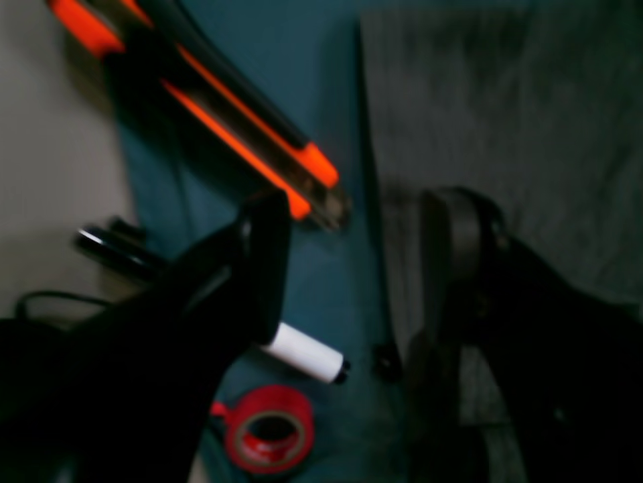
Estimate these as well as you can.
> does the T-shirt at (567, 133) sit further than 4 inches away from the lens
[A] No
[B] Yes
B
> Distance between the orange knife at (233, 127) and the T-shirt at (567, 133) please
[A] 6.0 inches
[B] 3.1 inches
A
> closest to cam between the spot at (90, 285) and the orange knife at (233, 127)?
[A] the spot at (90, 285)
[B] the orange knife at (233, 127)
B
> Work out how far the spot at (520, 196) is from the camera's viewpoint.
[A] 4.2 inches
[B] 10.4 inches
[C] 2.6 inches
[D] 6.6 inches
D
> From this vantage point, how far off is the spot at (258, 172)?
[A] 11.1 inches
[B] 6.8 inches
B
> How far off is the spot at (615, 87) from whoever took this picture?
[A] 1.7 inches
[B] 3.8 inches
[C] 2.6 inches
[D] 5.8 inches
D
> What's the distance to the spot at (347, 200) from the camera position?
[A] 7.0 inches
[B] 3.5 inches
A
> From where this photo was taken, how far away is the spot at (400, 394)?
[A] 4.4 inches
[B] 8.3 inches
B
